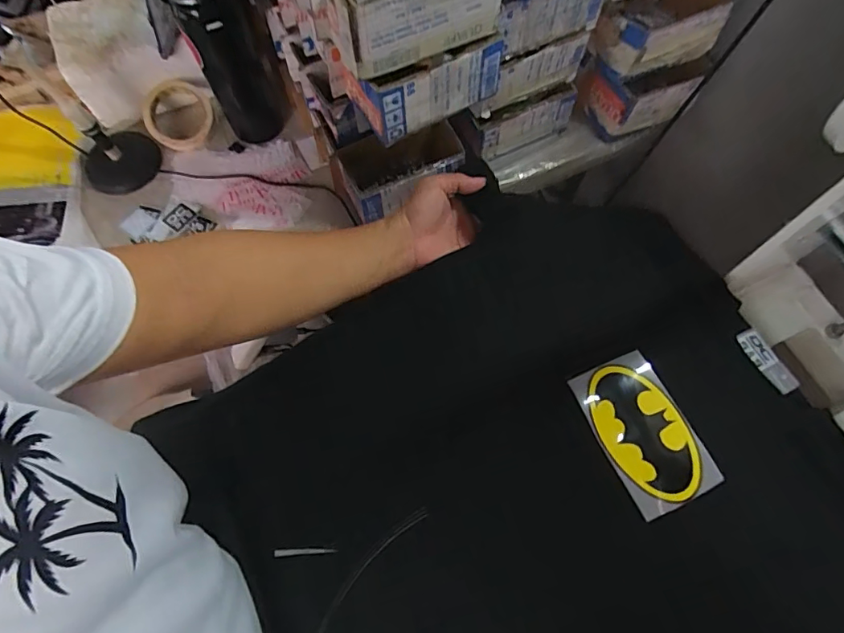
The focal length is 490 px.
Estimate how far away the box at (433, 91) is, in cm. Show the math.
Edge pixels: (347, 95), (501, 56)
Actual size ≈ 17.1 cm
Size in the image = sqrt((501 - 347)^2 + (95 - 56)^2) = 159 px
Distance = focal length * actual size / size in the image = 490 * 17.1 / 159 = 52.7 cm
